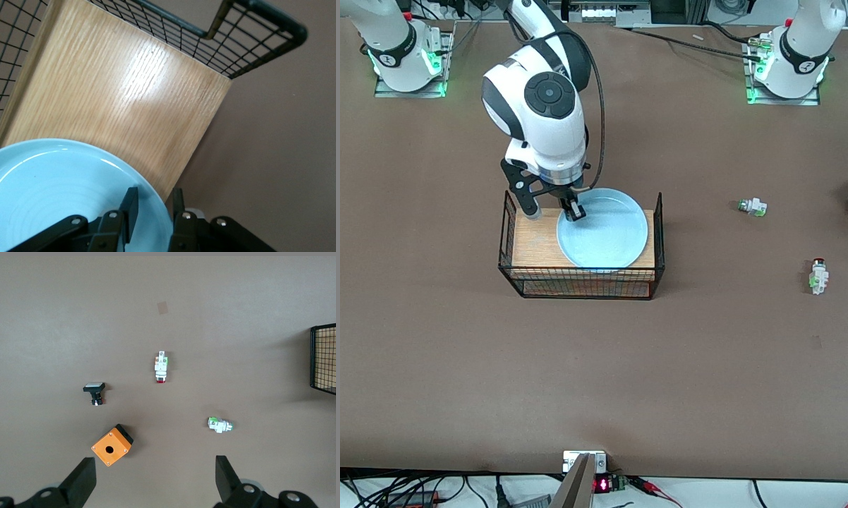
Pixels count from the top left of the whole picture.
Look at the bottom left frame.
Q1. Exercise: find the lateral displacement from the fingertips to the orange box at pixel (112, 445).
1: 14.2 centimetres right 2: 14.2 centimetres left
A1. 2: 14.2 centimetres left

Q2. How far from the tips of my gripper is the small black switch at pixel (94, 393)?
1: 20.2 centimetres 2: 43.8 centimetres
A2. 2: 43.8 centimetres

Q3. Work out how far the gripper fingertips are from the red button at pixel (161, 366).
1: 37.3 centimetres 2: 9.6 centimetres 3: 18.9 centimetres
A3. 1: 37.3 centimetres

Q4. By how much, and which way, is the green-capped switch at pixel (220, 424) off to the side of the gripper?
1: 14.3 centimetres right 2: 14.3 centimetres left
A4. 1: 14.3 centimetres right

